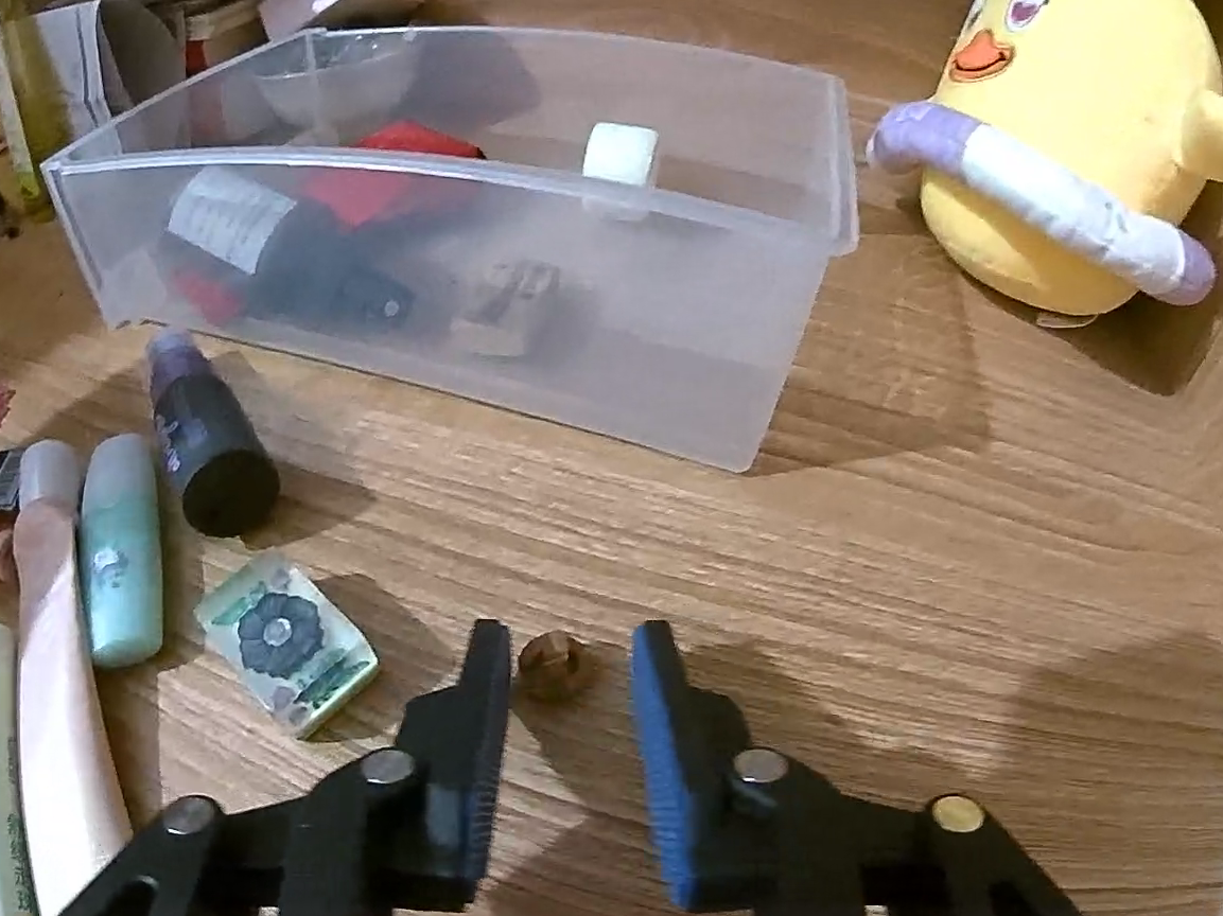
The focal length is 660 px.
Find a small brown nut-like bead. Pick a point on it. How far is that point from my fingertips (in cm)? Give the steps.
Where the fingertips would meet: pixel (568, 663), depth ~ 12.9 cm
Small brown nut-like bead: pixel (555, 665), depth ~ 12.9 cm
Ahead = object depth - fingertip depth = 12.9 - 12.9 = 0.0 cm
Right of the fingertips ~ -0.3 cm
Down from the fingertips ~ 0.0 cm
Straight-line distance = sqrt(ahead**2 + right**2 + down**2) = sqrt(0.0**2 + (-0.3)**2 + 0.0**2) = 0.3 cm
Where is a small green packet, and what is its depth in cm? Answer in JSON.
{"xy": [284, 636], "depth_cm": 12.4}
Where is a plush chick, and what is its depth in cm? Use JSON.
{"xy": [1050, 67], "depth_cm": 14.9}
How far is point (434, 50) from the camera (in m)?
0.248
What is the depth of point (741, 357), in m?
0.142
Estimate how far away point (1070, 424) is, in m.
0.188
